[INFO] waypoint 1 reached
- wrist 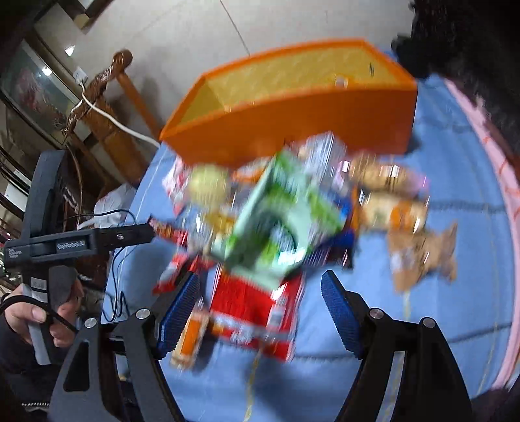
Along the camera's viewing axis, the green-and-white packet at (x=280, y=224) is 165 mm out.
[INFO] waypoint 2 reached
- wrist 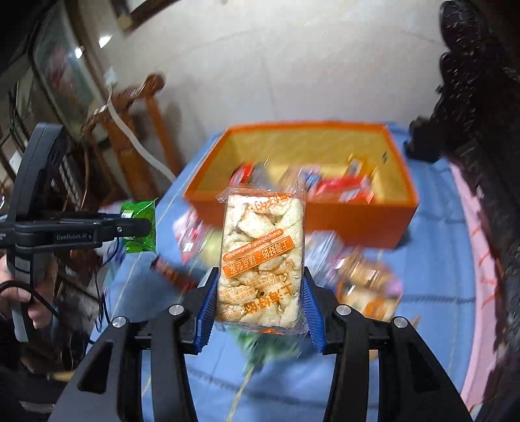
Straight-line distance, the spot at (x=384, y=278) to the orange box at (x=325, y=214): 115 mm.
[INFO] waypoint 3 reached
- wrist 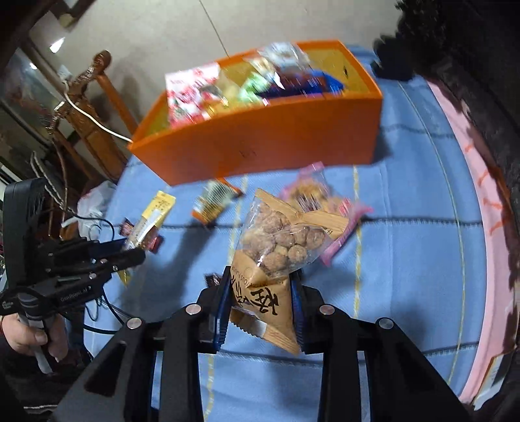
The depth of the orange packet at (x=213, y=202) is 270 mm.
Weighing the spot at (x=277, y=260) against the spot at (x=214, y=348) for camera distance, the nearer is the spot at (x=214, y=348).
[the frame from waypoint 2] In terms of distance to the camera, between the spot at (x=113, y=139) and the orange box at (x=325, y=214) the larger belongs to the spot at (x=113, y=139).
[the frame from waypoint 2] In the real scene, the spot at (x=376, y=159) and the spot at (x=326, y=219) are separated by 236 mm, point to point.
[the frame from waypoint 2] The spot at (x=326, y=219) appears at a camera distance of 255 mm.
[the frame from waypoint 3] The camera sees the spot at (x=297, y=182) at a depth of 217 mm.
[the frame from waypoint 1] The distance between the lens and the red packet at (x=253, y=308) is 187 mm.
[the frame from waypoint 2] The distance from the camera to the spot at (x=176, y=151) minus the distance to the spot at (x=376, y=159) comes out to 425 mm.
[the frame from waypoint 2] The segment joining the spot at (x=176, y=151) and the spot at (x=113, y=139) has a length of 296 mm.
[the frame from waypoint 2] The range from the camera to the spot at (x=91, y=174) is 1038 mm.
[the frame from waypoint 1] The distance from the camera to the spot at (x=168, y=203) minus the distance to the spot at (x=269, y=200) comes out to 198 mm.
